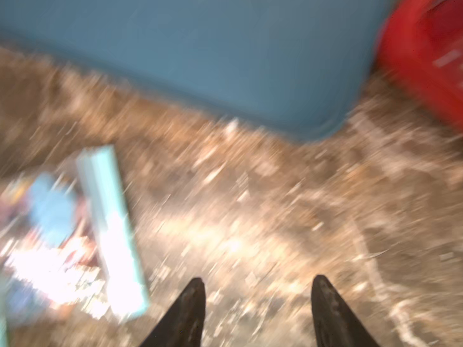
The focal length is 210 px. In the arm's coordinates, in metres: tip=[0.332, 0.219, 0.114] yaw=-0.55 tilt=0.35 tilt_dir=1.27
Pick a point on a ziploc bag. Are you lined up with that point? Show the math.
Ziploc bag: pixel (59, 260)
Spot straight below the gripper: (269, 210)
Offset right in the picture ~ -0.198 m
Offset up in the picture ~ -0.046 m
Picture right, in the arm's axes = (cos(yaw), sin(yaw)) = (cos(-0.55), sin(-0.55)) = (0.853, -0.523)
Picture up, in the arm's axes = (-sin(yaw), cos(yaw)) = (0.523, 0.853)
Move = offset right * picture right + offset up * picture up = -0.198 * (0.853, -0.523) + (-0.046) * (0.523, 0.853) = (-0.193, 0.064) m
Goal = tip + move = (0.332, 0.219) + (-0.193, 0.064) = (0.139, 0.283) m
Distance to move = sqrt((-0.193)**2 + 0.064**2) = 0.203 m
Lined up (within 0.02 m)? 0.203 >= 0.02, so no
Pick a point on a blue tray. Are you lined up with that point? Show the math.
Blue tray: pixel (262, 48)
Spot straight below the gripper: (269, 210)
Offset right in the picture ~ -0.007 m
Offset up in the picture ~ 0.130 m
Picture right, in the arm's axes = (cos(yaw), sin(yaw)) = (cos(-0.55), sin(-0.55)) = (0.853, -0.523)
Picture up, in the arm's axes = (-sin(yaw), cos(yaw)) = (0.523, 0.853)
Move = offset right * picture right + offset up * picture up = -0.007 * (0.853, -0.523) + 0.130 * (0.523, 0.853) = (0.062, 0.115) m
Goal = tip + move = (0.332, 0.219) + (0.062, 0.115) = (0.394, 0.334) m
Distance to move = sqrt(0.062**2 + 0.115**2) = 0.131 m
Lined up (within 0.02 m)? 0.131 >= 0.02, so no
